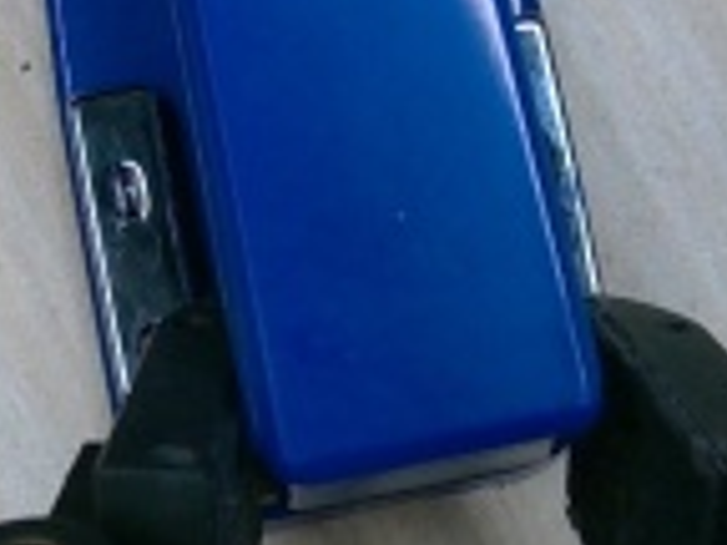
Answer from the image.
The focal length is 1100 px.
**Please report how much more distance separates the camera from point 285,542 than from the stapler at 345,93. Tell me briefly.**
I'd say 0.044 meters.

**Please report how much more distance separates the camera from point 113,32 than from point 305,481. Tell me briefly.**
I'd say 0.044 meters.

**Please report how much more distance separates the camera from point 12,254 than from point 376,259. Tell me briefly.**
I'd say 0.048 meters.

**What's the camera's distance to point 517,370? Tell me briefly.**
Approximately 0.083 meters.

